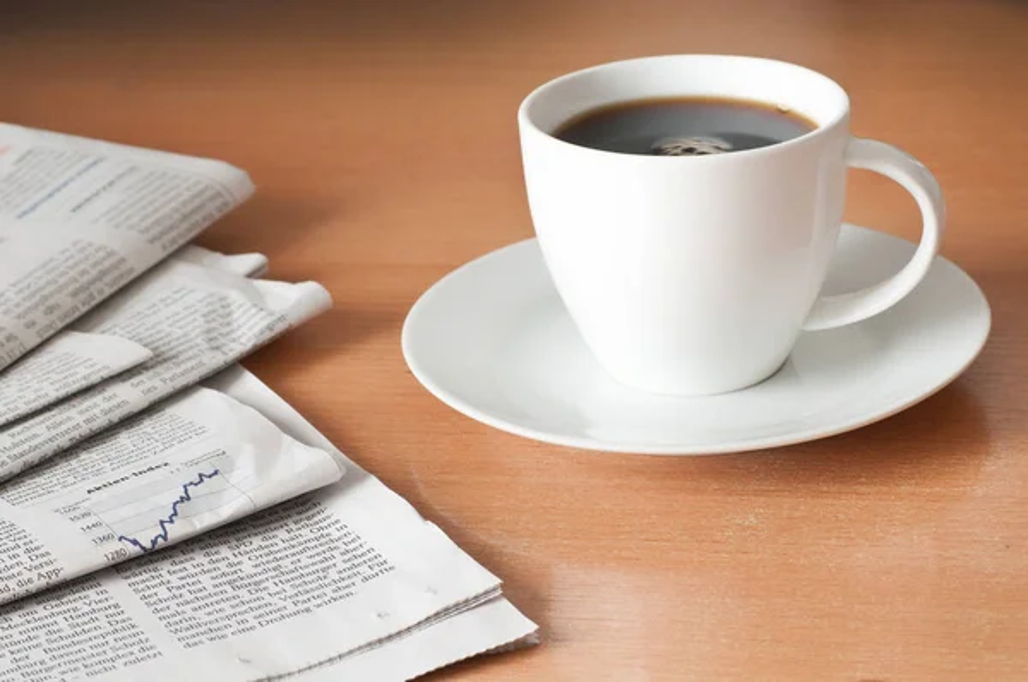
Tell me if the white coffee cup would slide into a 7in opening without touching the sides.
Yes.
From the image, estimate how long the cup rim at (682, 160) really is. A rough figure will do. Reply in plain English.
3in.
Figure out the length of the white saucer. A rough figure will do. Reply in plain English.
around 6in
